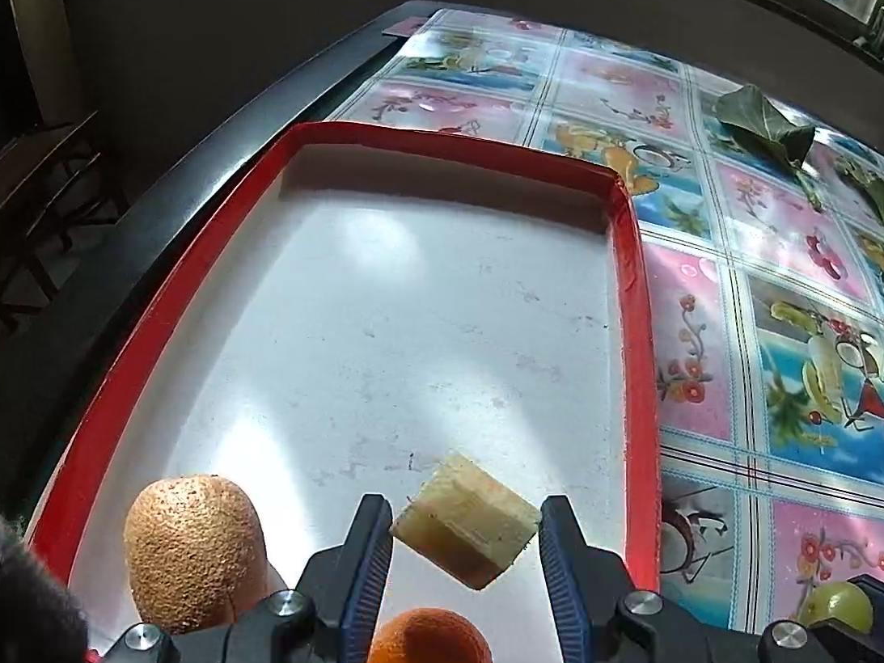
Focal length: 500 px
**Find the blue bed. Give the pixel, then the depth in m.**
No blue bed visible

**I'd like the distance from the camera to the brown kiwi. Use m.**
0.119 m

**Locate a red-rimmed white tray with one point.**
<641, 335>

